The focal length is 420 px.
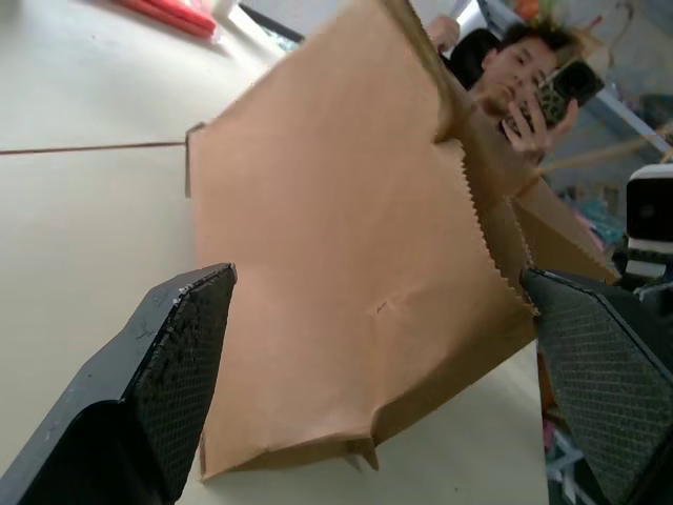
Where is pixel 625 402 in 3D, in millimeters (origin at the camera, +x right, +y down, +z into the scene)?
(47, 24, 66)

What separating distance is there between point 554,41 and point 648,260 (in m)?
0.926

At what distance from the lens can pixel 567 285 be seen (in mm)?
85

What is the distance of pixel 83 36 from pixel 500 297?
0.390m

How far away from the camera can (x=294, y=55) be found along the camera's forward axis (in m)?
0.191

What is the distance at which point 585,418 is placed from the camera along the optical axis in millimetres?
77

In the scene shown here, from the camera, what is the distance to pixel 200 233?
21.5 cm

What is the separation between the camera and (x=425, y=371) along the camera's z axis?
100 mm

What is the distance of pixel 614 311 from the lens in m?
0.071

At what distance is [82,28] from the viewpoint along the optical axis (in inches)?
13.43

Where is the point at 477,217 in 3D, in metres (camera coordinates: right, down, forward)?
(0.037, -0.009, 0.107)

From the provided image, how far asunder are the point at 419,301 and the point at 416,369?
0.017 meters

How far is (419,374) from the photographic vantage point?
101 millimetres

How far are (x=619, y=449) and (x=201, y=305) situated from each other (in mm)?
77

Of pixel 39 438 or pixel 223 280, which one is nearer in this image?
pixel 39 438

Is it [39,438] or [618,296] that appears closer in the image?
[39,438]

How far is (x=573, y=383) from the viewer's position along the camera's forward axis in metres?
0.080

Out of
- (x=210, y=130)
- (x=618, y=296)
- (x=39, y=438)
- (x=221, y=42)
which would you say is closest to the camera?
(x=39, y=438)

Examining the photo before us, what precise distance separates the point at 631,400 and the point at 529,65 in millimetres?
1056

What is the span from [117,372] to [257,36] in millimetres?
756

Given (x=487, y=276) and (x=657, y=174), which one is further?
(x=657, y=174)

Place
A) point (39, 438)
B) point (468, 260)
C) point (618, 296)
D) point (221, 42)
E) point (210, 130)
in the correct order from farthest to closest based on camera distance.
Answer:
point (221, 42) → point (210, 130) → point (468, 260) → point (618, 296) → point (39, 438)

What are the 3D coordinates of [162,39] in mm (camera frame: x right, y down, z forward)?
(-183, -227, 435)
